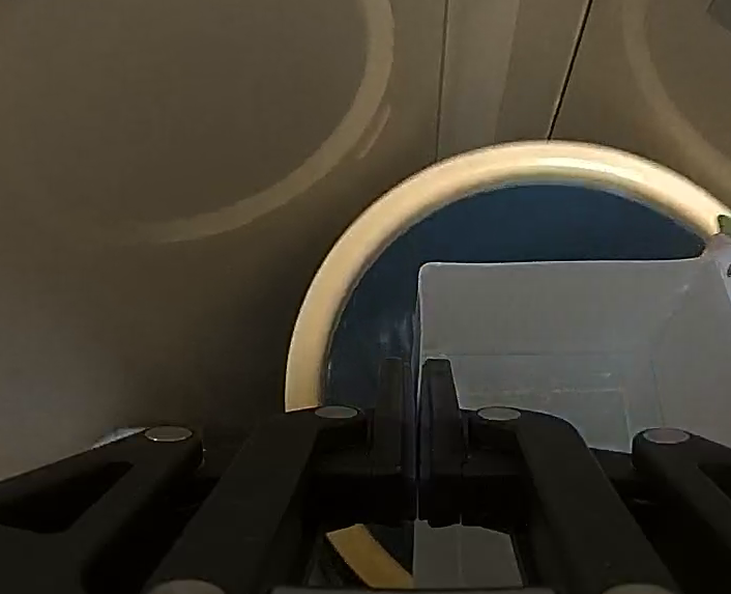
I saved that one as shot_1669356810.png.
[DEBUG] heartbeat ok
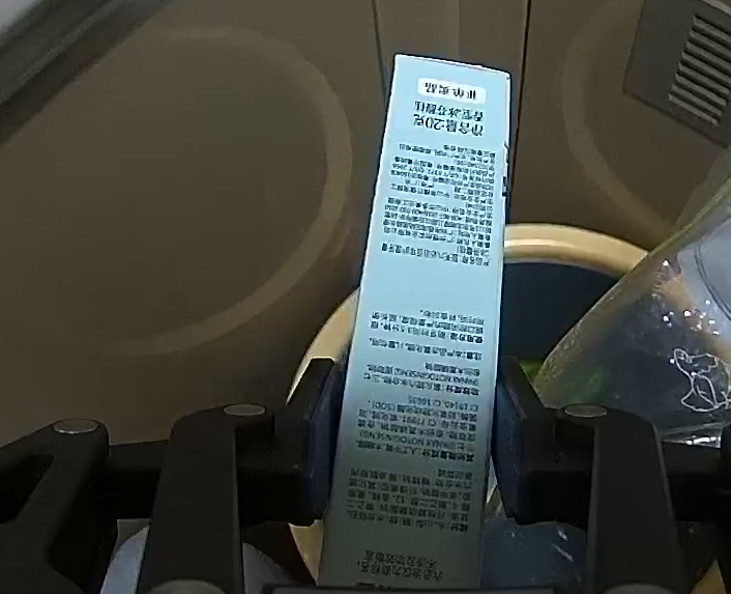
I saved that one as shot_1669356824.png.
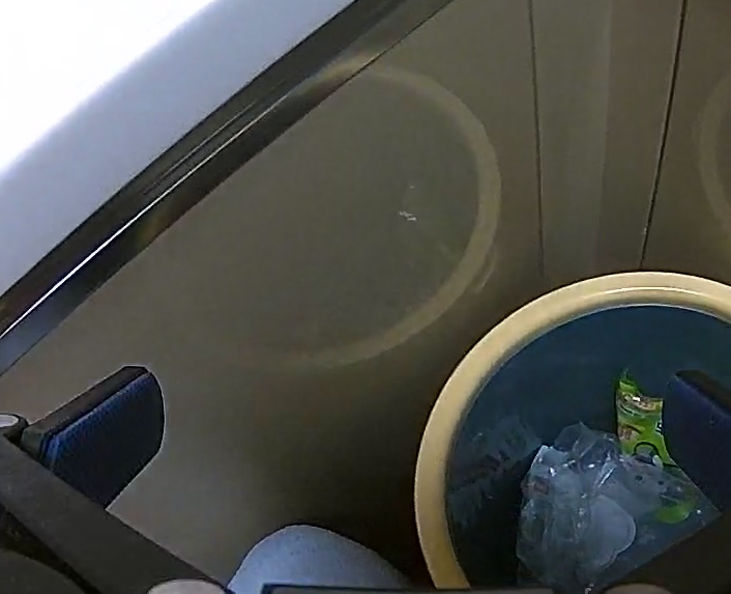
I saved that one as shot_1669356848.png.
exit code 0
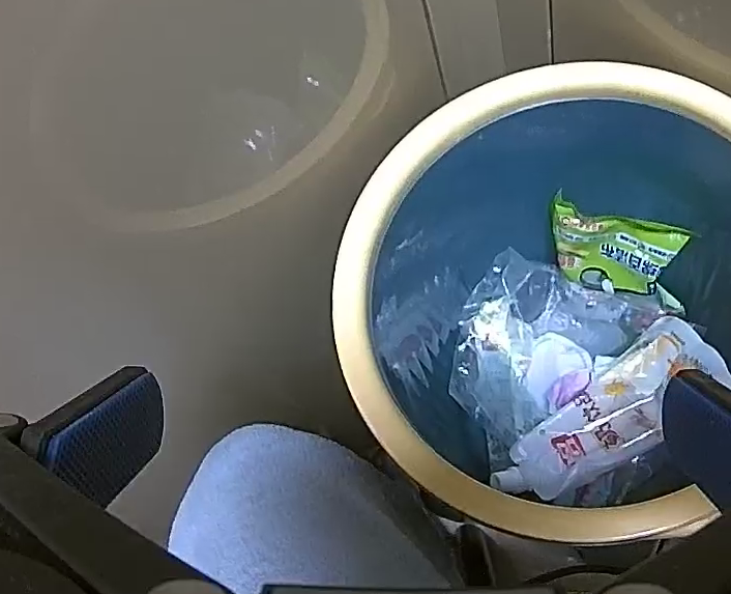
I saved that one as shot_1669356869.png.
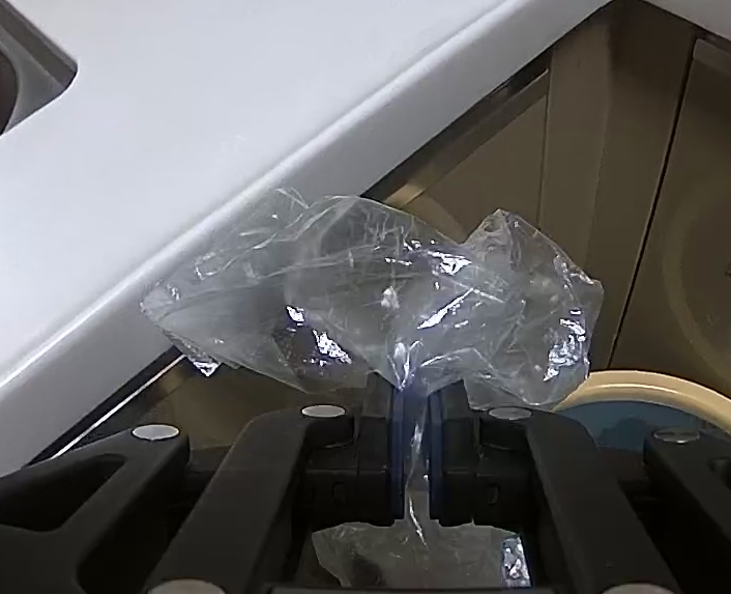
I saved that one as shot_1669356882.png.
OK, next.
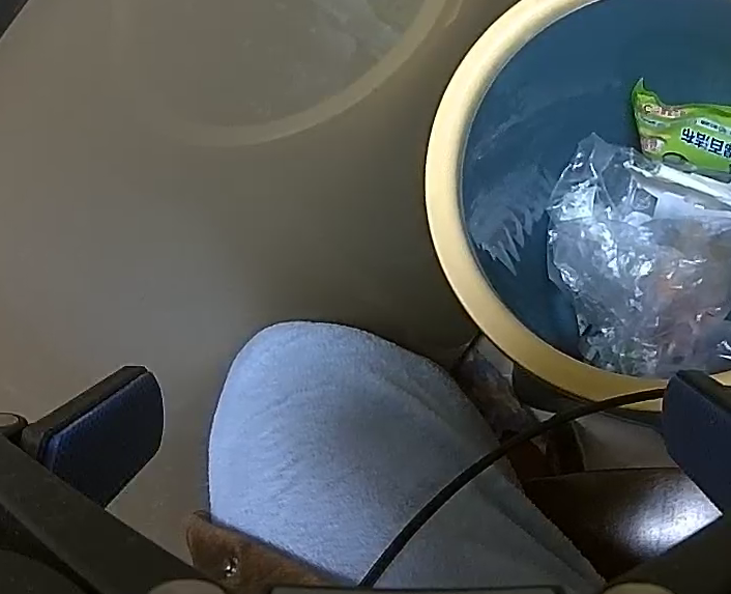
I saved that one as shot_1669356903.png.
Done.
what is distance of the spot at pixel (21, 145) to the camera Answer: 28.4 cm.
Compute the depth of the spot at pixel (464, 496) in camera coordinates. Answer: 34.8 cm.
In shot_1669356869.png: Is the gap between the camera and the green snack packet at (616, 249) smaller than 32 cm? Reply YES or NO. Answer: NO.
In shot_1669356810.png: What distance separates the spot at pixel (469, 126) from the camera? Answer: 49.7 cm.
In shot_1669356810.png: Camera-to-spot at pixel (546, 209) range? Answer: 46.7 cm.
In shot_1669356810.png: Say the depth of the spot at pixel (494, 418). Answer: 11.2 cm.
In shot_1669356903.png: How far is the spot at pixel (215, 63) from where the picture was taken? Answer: 34.1 cm.
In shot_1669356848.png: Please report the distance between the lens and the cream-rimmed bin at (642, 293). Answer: 50.7 cm.
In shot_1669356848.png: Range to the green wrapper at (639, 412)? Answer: 59.3 cm.
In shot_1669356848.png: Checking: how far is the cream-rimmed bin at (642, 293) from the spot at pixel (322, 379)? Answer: 23.6 cm.
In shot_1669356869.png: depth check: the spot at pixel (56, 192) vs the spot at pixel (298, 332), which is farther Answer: The spot at pixel (298, 332).
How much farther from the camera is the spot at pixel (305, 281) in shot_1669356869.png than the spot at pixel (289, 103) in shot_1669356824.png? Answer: 12.5 cm.
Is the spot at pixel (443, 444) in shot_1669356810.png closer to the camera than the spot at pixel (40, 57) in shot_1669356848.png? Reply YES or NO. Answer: YES.
